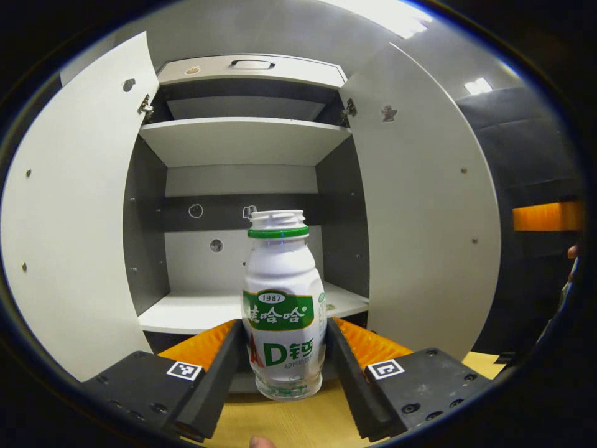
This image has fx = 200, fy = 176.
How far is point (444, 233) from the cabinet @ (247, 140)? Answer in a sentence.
They're about 48.8 cm apart.
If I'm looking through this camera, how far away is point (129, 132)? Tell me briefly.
About 23.5 cm from the camera.
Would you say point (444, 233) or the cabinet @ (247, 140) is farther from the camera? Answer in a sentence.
The cabinet @ (247, 140) sits farther back.
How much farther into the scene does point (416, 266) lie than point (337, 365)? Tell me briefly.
18.3 cm, approximately.
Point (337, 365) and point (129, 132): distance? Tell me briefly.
Roughly 47.9 cm in a straight line.
